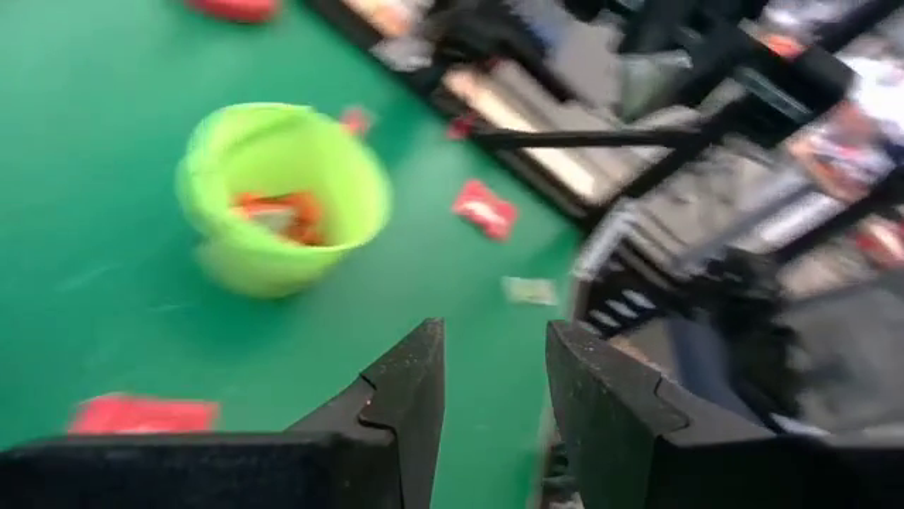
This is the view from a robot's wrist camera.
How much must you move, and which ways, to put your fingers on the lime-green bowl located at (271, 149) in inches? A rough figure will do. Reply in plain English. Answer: The three-part move needed to put the fingertips on the lime-green bowl is 7 inches left, 0 inches up and 13 inches forward.
